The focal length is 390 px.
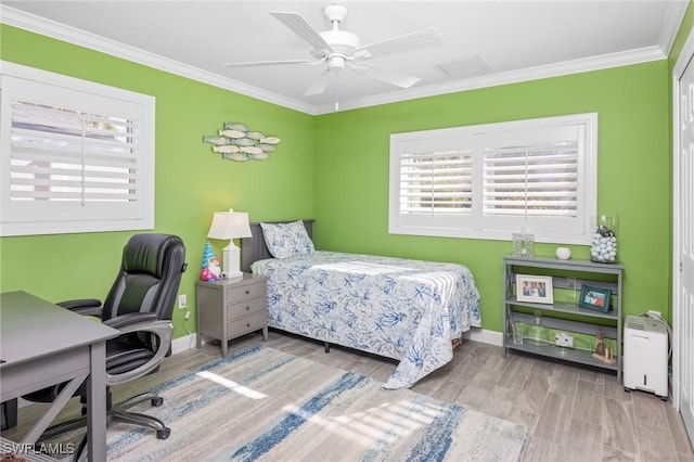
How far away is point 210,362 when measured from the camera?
326 centimetres

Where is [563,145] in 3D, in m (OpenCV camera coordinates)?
(1.90, -0.75, 3.41)

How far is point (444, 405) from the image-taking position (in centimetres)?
258

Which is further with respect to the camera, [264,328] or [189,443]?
[264,328]

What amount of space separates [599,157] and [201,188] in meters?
3.55

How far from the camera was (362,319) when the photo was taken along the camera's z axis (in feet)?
10.7

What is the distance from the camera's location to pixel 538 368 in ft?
10.5

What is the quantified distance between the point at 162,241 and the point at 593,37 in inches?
131

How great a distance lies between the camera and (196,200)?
12.1ft

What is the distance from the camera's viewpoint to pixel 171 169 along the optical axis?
3.47 meters

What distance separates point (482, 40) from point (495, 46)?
17 centimetres

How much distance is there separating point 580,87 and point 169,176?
12.0 feet

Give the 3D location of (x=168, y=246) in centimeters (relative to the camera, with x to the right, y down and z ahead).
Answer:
(-105, 9, 227)

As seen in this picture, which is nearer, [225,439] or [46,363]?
[46,363]

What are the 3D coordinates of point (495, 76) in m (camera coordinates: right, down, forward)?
(1.40, -1.46, 3.66)

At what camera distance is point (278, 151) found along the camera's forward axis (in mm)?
4555

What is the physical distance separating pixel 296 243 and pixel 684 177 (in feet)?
10.9

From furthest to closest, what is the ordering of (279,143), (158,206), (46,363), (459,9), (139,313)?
(279,143) → (158,206) → (459,9) → (139,313) → (46,363)

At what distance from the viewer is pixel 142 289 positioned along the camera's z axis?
2.33 metres

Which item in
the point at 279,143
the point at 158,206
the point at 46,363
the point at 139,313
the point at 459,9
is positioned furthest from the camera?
the point at 279,143

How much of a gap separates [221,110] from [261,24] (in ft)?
4.53

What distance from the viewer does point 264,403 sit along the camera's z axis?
8.47ft

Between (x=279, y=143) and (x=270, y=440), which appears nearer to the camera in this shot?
(x=270, y=440)
